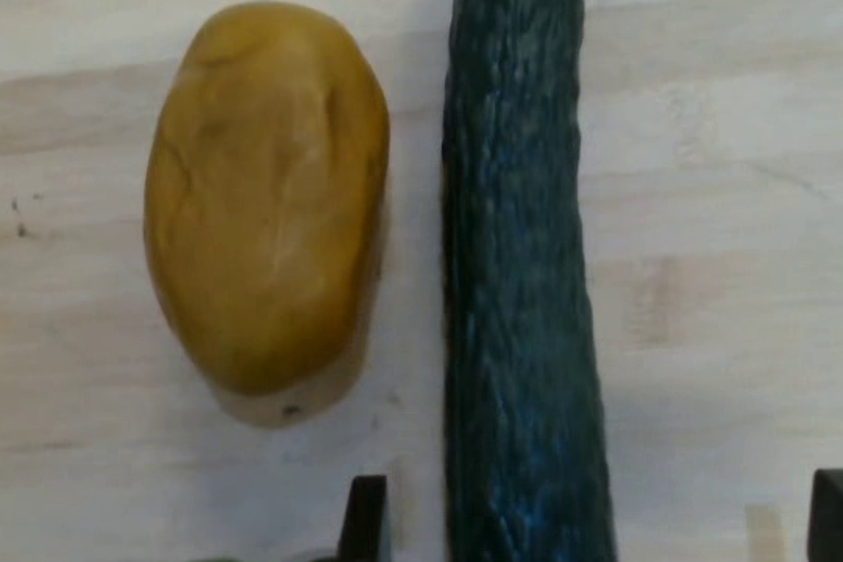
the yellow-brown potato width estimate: 53 mm
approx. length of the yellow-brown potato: 90 mm
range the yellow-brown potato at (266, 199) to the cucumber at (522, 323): 62 mm
